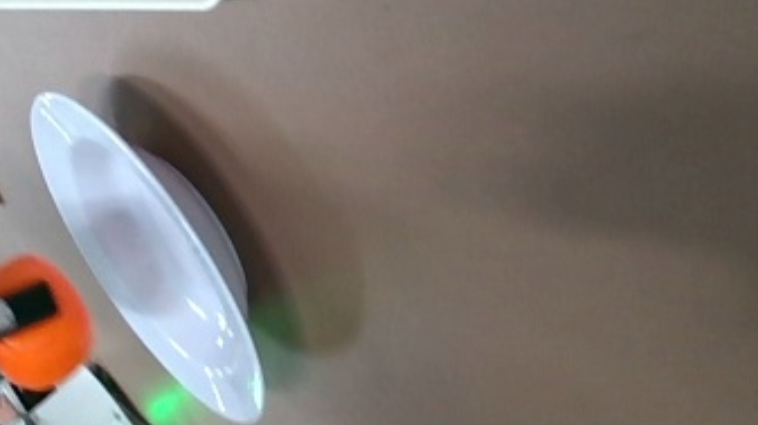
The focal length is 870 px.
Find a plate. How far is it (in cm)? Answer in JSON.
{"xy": [154, 246], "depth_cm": 54.9}
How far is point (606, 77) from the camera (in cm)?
21.0
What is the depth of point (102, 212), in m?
0.554
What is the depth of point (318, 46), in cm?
30.1
